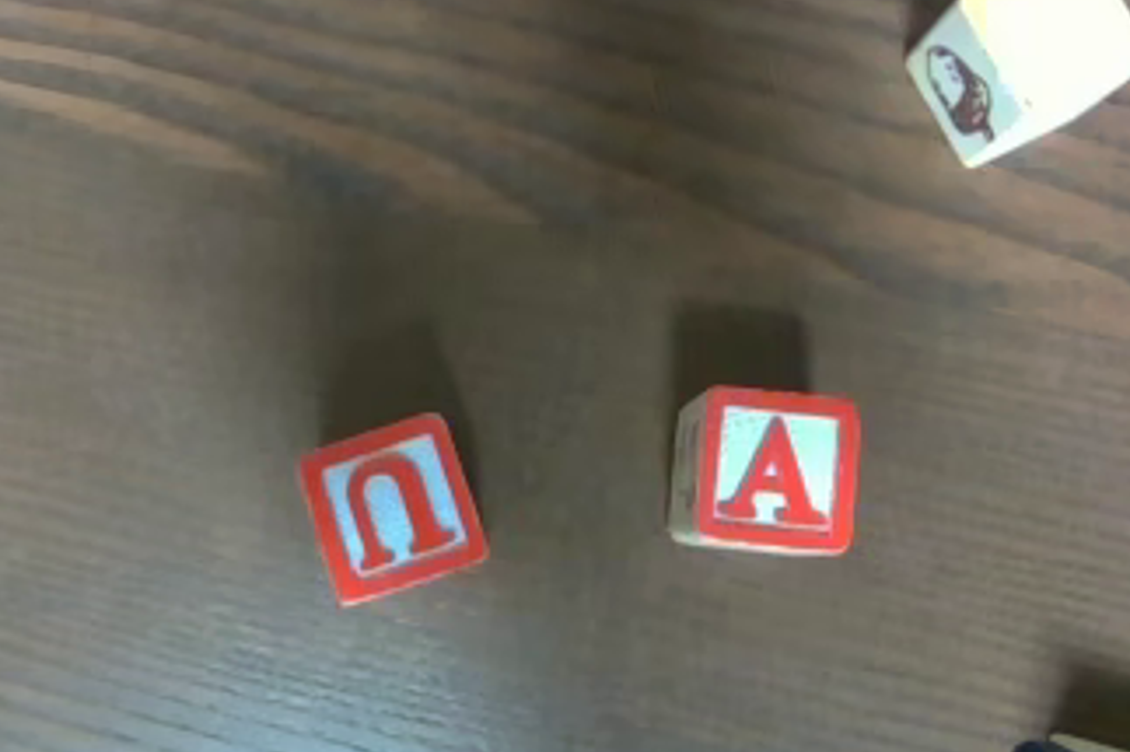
**Question:** What would you say the width of the block located at (383, 480) is?
[A] 2.2 inches
[B] 3.9 inches
[C] 1.2 inches
**Answer:** [C]

